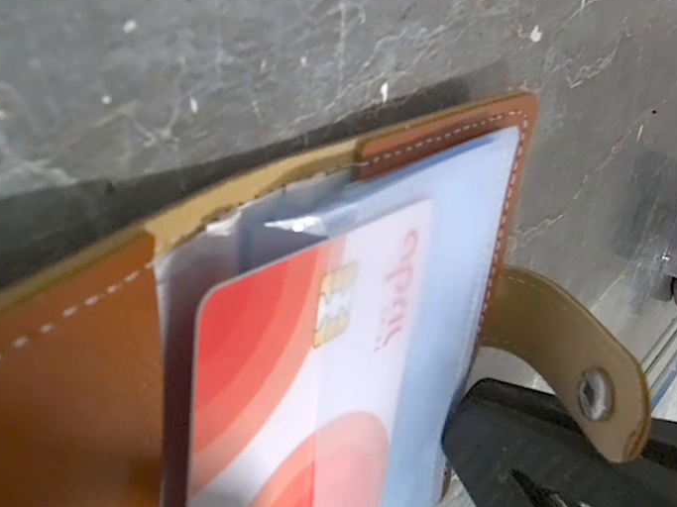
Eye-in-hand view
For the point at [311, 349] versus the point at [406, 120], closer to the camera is the point at [311, 349].
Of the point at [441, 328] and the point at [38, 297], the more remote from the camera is the point at [441, 328].
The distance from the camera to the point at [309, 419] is 10.6 cm.
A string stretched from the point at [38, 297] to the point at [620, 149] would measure 23.0 cm.
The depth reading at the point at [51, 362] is 6.4 cm.
